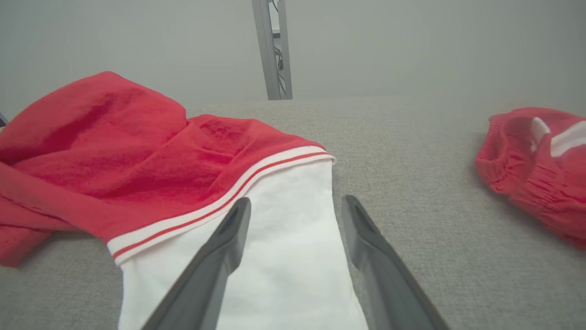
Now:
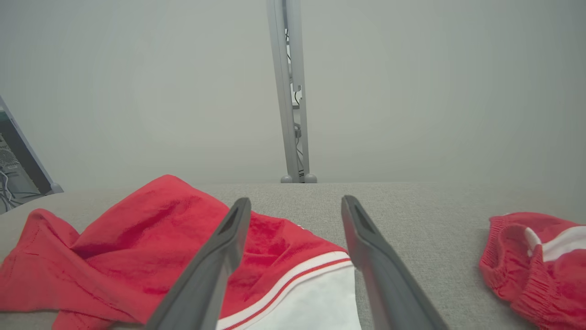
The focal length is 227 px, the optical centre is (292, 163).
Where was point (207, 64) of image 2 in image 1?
out of view
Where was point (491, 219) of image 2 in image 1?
[490, 118]
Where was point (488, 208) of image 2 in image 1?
[485, 114]
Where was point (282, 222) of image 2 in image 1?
[249, 123]
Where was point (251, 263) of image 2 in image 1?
[208, 160]
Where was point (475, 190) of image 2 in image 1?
[471, 100]
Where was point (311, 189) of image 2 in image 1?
[290, 103]
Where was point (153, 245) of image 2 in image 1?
[87, 146]
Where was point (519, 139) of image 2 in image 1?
[520, 59]
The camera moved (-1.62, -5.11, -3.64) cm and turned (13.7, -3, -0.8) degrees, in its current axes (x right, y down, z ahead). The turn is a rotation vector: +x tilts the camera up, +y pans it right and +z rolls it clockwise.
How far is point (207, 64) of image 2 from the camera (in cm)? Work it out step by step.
Match in image 1: out of view, so can't triangulate
Estimated depth ≈ 58.7 cm
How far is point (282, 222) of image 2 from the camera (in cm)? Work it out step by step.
Match in image 1: (249, 123)
Lens distortion: small
With the camera's turn undone = (249, 123) rotated by (-13.7, 3, 0.8) degrees = (262, 177)
Shift in y = 177 - 222 = -45 px
Pixels from centre = 177 - 163 = 14 px
Depth = (focal length * move down - pixels from centre * move ahead) / shift = (227 * (-5.11) - 14 * (-3.64)) / (-45) = (-1159.97 - (-50.96)) / (-45) = -1109.01 / (-45) = 24.6 cm
